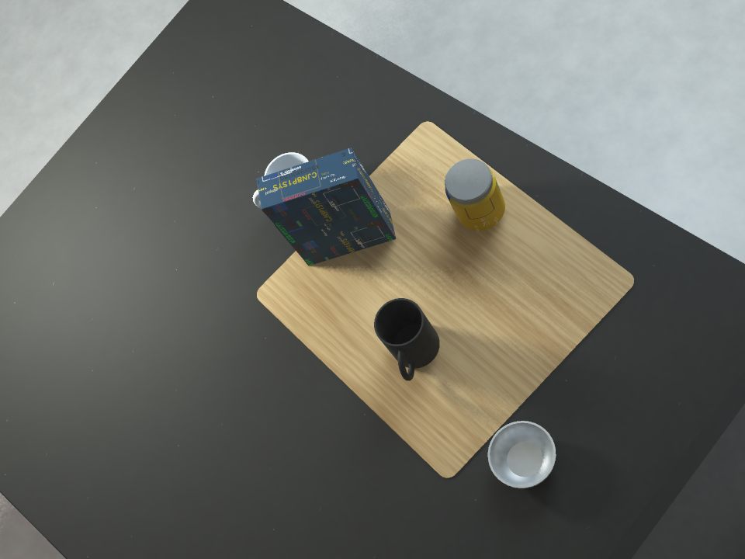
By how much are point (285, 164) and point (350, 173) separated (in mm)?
255

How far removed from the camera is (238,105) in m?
2.132

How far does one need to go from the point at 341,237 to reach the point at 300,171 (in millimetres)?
167

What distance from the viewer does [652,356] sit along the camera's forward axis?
173.1cm

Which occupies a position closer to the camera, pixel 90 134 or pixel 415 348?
pixel 415 348

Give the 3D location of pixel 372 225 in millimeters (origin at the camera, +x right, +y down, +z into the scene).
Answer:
(-1, -88, 1871)

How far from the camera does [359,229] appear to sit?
6.150ft

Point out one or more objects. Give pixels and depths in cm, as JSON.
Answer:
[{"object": "box", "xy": [326, 207], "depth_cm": 179.2}, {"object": "mug", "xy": [401, 329], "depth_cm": 185.8}]

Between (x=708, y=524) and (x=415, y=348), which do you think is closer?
(x=708, y=524)

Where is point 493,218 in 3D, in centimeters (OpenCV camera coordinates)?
(19.8, -9.9, 186.1)

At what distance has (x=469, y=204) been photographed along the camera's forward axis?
5.929ft

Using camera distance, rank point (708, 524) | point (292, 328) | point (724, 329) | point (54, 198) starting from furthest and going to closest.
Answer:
point (54, 198)
point (292, 328)
point (724, 329)
point (708, 524)

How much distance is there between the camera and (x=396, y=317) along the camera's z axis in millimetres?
1818

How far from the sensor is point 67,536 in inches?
74.42

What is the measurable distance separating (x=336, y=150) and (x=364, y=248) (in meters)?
0.208

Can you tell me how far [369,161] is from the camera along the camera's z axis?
6.577ft

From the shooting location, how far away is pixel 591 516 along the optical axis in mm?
1665

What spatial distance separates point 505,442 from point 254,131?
29.90 inches
